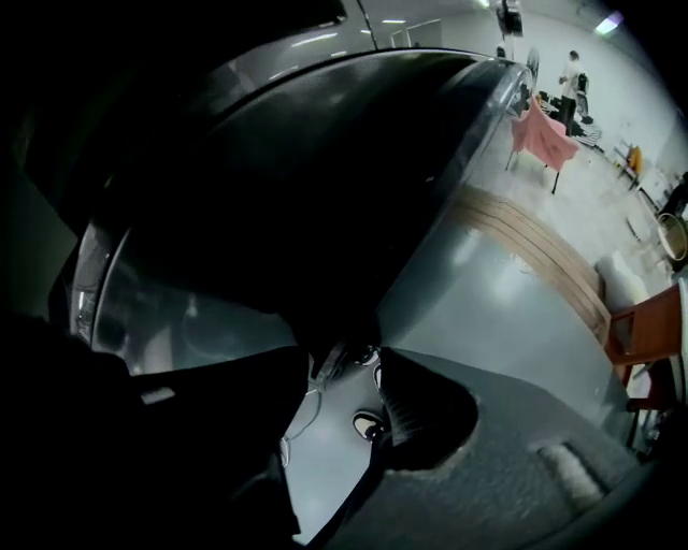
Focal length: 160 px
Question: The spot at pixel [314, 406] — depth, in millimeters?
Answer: 589

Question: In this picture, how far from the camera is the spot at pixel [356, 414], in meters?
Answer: 0.533

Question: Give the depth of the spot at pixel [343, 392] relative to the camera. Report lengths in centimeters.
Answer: 58.4

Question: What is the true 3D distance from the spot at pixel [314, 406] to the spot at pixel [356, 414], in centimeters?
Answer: 19.0

